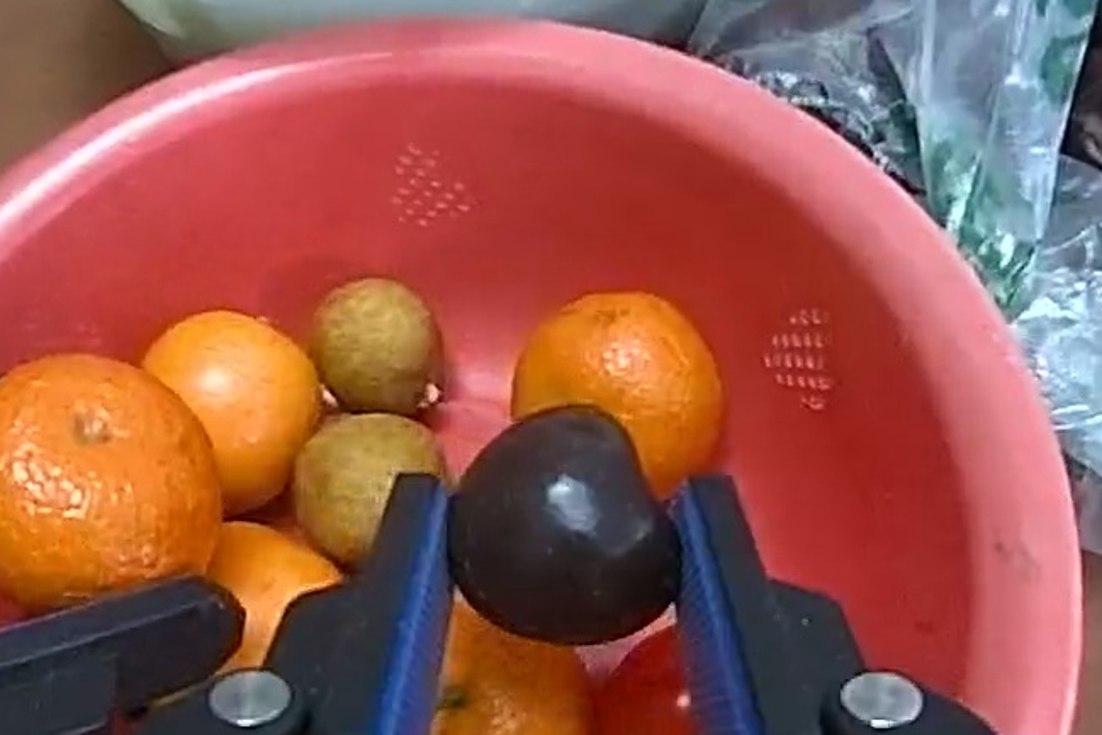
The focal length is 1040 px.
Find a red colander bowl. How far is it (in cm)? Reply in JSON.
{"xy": [513, 170], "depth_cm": 19.4}
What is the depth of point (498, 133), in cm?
19.1
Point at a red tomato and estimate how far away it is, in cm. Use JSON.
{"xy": [644, 729], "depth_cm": 13.8}
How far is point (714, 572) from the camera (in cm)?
9.7
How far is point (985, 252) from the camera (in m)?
0.15
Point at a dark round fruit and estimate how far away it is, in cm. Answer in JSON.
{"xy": [559, 530], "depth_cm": 10.8}
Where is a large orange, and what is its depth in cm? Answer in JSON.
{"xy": [78, 469], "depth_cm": 12.8}
